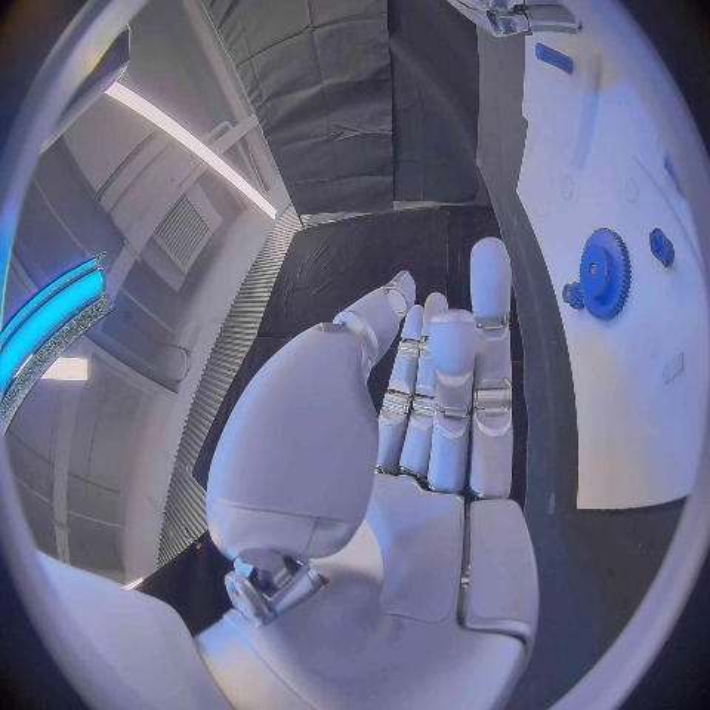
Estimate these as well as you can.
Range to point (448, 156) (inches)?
33.0
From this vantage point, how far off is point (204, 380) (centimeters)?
130.0
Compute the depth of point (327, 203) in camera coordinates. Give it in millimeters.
1196
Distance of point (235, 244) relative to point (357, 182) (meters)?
1.444
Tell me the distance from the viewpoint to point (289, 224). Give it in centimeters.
162.3
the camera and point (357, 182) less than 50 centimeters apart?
no
